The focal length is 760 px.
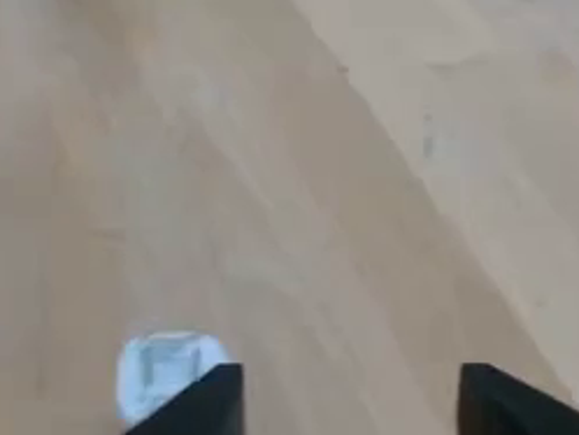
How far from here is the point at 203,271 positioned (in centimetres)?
27.7

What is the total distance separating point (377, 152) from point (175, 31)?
0.423 ft

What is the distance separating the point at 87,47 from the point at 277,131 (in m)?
0.108

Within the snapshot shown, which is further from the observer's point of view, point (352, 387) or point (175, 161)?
point (175, 161)

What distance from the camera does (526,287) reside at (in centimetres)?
28.6

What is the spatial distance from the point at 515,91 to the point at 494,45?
42 mm

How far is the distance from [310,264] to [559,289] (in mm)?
94

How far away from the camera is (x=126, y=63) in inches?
14.43

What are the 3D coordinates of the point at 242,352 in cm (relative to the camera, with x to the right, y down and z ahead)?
(-1.6, 4.5, 25.3)

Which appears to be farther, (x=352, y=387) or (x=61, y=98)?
(x=61, y=98)

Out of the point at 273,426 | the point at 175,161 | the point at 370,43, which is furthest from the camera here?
the point at 370,43

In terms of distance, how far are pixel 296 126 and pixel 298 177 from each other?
34 mm

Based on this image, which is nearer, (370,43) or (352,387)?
(352,387)

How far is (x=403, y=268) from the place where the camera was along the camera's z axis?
0.941ft

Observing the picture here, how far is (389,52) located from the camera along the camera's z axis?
1.291 ft

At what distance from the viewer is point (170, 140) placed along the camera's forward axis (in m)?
0.328

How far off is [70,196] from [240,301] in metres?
0.084

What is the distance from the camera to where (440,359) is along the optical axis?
0.846 ft

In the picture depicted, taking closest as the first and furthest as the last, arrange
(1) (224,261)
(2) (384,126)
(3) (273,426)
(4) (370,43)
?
(3) (273,426)
(1) (224,261)
(2) (384,126)
(4) (370,43)

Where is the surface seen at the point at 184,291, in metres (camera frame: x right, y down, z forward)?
(-0.037, 0.027, 0.269)

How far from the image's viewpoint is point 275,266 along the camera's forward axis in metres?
0.282

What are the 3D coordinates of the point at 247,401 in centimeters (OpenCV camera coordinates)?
(-1.3, 5.9, 23.9)

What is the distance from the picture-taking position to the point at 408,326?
267 millimetres
